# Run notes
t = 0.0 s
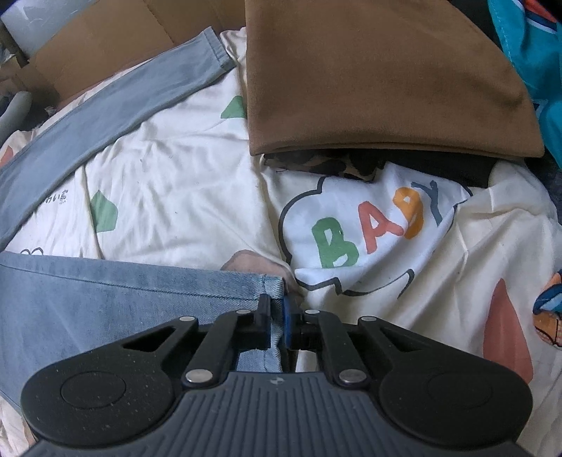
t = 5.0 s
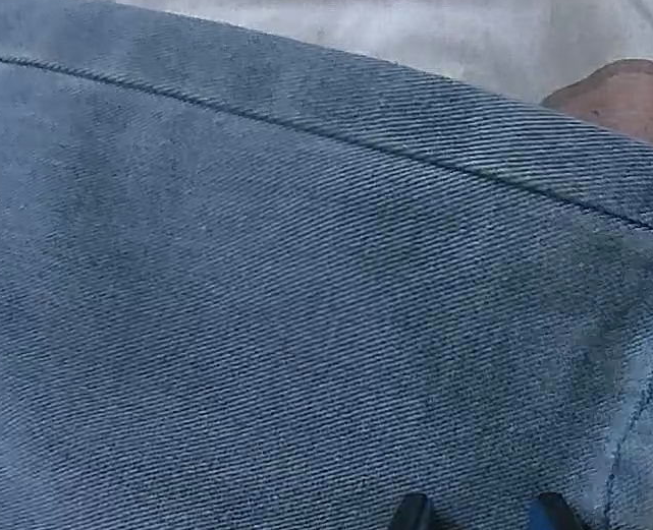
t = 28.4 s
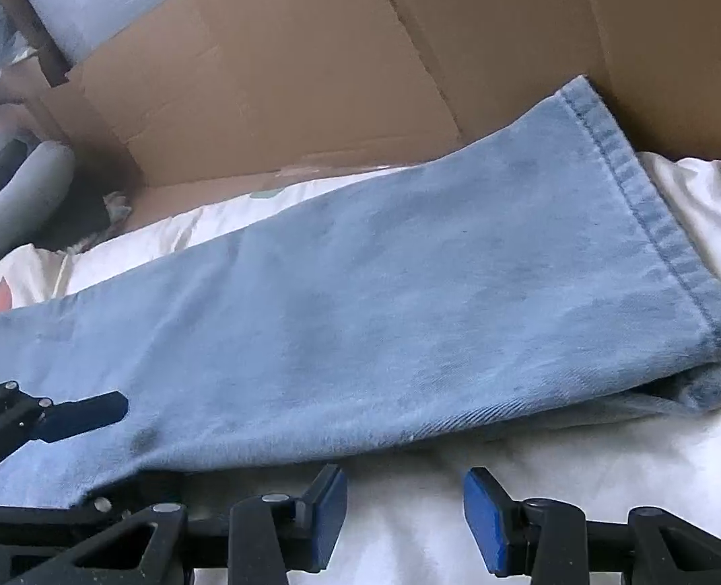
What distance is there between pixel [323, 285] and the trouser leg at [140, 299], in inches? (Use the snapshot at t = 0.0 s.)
6.0
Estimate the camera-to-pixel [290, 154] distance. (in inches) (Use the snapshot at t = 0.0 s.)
7.8
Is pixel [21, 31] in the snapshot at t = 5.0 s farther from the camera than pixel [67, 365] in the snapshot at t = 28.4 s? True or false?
False
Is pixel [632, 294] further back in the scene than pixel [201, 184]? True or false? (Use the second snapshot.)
False
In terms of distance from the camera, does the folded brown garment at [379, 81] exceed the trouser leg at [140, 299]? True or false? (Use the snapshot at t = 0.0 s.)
False
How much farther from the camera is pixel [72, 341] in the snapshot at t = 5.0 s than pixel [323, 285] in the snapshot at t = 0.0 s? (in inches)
1.0
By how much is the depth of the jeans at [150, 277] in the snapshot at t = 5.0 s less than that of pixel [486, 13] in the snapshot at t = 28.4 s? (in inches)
3.4
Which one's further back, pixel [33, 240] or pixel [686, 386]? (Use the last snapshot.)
pixel [33, 240]
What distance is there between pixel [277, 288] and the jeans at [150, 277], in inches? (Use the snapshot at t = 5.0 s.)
1.3
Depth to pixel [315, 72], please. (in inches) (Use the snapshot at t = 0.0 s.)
6.7
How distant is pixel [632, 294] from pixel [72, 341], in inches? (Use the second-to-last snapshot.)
5.2
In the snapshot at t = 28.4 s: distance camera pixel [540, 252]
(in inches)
9.5
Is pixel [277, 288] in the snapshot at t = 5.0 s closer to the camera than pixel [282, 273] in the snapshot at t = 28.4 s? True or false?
True
